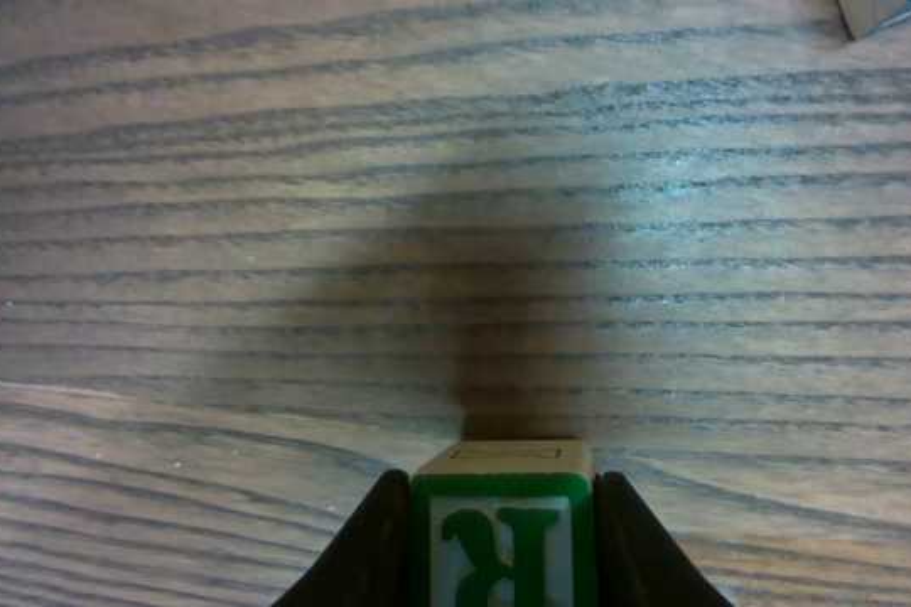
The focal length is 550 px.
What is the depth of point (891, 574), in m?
0.121
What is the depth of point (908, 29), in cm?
11.2
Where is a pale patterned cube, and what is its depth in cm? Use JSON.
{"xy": [503, 547], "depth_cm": 8.4}
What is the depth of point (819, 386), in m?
0.119
